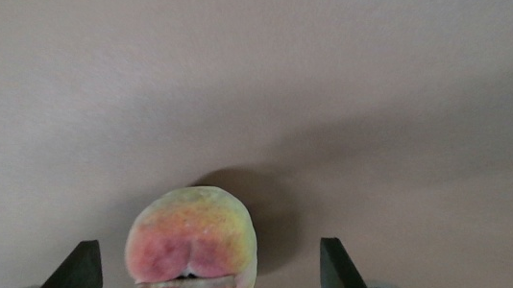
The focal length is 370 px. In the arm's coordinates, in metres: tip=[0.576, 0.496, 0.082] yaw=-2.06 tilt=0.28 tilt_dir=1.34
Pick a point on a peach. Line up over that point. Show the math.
Peach: pixel (190, 257)
Where the gripper would land: (250, 182)
Offset right in the image ≈ -0.018 m
Offset up in the image ≈ -0.021 m
Image right, in the arm's axes = (cos(yaw), sin(yaw)) = (cos(-2.06), sin(-2.06)) = (-0.470, -0.883)
Image up, in the arm's axes = (-sin(yaw), cos(yaw)) = (0.883, -0.470)
Move = offset right × image right + offset up × image up = -0.018 × (-0.470, -0.883) + (-0.021) × (0.883, -0.470) = (-0.010, 0.026) m
Goal = tip + move = (0.576, 0.496) + (-0.010, 0.026) = (0.566, 0.522) m
Distance to move = √((-0.010)² + 0.026²) = 0.028 m
Lined up to begin with (within 0.02 m)? 0.028 ≥ 0.02, so no
